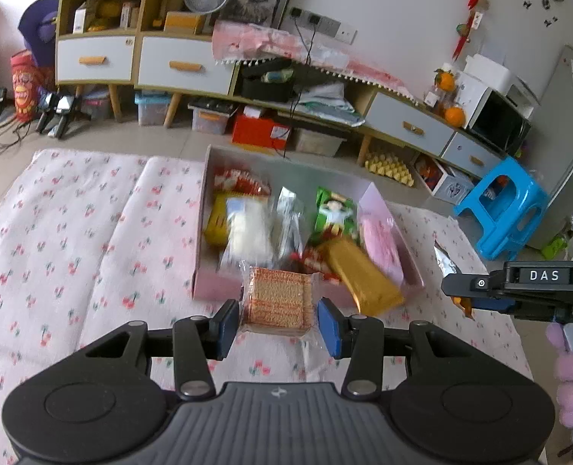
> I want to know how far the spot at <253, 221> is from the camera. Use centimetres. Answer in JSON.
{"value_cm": 25.9}
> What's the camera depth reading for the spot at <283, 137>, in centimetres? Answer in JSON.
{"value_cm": 110.2}
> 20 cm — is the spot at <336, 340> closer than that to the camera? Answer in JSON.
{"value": true}
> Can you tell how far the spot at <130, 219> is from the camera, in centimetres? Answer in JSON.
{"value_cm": 27.8}
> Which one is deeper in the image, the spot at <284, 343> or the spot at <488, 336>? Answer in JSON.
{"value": "spot at <488, 336>"}
